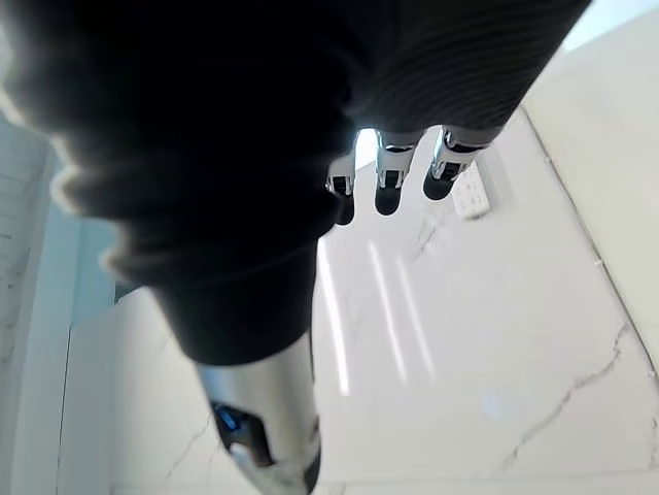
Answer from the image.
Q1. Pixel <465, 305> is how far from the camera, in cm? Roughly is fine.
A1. around 58 cm

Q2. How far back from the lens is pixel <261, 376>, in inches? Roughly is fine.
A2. around 3 in

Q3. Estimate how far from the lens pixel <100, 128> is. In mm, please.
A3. around 47 mm

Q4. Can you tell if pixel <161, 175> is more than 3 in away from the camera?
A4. no

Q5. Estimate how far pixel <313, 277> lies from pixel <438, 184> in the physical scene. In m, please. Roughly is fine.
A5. around 0.11 m

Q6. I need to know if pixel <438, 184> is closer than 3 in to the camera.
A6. no

